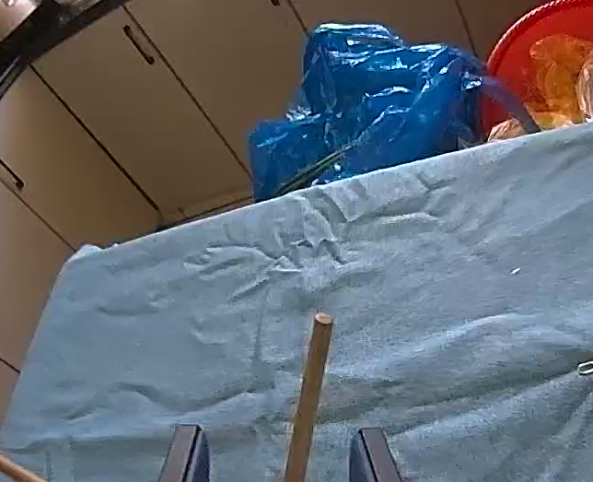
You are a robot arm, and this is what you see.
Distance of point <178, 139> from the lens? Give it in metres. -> Looking through the camera, point <178, 139> is about 1.614 meters away.
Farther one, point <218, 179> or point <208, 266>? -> Comparing point <208, 266> and point <218, 179>, the more distant object is point <218, 179>.
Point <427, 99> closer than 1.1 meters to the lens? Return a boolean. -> true
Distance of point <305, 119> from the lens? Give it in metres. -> Judging by eye, point <305, 119> is 0.807 meters from the camera.
